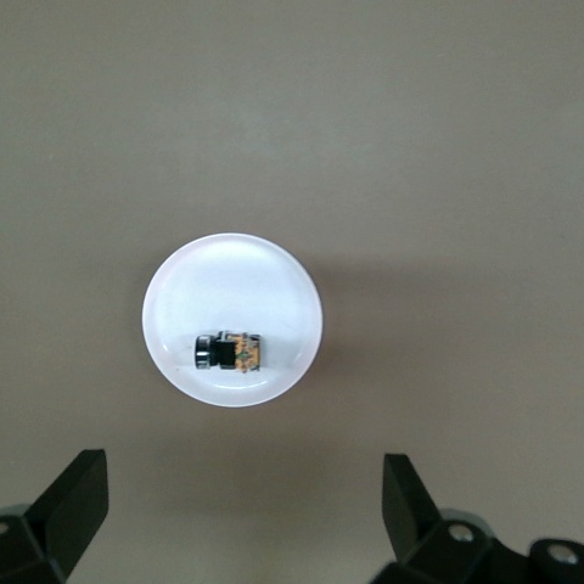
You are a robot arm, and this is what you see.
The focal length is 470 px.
### Should the end effector go left or right so it's aligned with the white plate at <235, 282>?
Left.

### Operator here: in the gripper camera, should I jog up or down to aim at the white plate at <235, 282>?
Up.

### Determine the axial distance between the fingertips and the white plate at <235, 282>. (Unit: inches) Round it.
13 inches.

